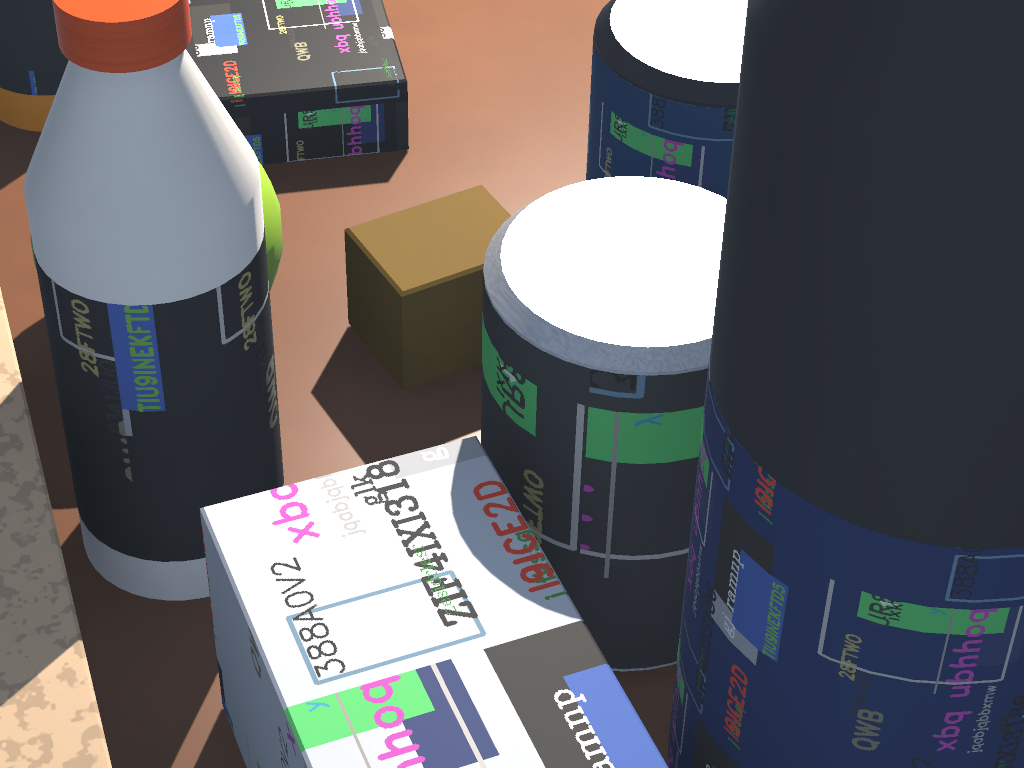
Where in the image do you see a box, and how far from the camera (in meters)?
(304,75), 0.692 meters

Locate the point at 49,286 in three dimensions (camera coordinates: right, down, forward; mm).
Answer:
(-111, -23, 494)

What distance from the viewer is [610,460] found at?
48.2cm

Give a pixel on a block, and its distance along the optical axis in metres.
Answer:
(422, 284), 0.594 metres

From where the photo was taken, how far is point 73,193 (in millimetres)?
472

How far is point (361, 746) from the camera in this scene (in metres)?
0.42

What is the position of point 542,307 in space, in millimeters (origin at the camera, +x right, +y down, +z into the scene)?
(7, -18, 473)

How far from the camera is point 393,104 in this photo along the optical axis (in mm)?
696

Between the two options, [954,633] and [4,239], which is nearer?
[954,633]

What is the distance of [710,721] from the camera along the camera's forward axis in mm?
422

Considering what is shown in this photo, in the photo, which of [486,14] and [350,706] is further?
[486,14]

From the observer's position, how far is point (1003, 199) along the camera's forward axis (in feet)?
1.01

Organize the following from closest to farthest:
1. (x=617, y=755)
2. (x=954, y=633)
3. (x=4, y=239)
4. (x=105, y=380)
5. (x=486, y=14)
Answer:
(x=954, y=633)
(x=617, y=755)
(x=105, y=380)
(x=4, y=239)
(x=486, y=14)

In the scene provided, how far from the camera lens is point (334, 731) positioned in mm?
428

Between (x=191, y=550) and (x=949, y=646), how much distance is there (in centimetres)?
23.4

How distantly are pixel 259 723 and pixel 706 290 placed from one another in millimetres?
143

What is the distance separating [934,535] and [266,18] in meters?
0.43

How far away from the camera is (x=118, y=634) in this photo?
542mm

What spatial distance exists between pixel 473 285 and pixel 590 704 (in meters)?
0.20
